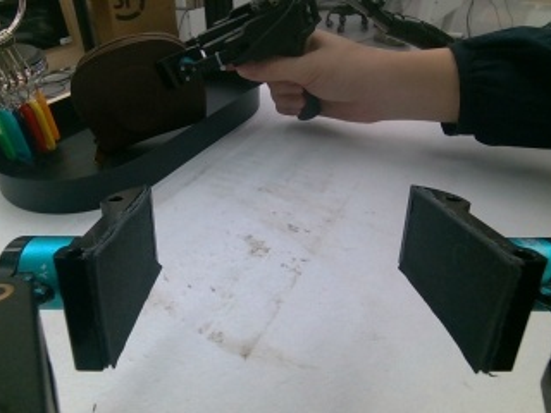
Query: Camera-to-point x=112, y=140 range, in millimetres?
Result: 318 millimeters
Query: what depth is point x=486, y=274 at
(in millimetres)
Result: 77 millimeters
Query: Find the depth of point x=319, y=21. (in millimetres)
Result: 299 millimeters
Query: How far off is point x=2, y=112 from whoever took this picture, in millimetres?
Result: 282 millimeters
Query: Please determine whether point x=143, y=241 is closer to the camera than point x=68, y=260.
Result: no
